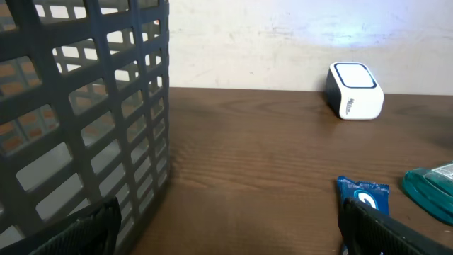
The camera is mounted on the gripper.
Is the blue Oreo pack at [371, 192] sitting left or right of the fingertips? Right
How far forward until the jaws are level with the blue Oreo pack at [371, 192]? About 14.9 cm
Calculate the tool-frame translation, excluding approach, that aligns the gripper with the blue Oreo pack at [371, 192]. 18.0 cm right / 12.5 cm down
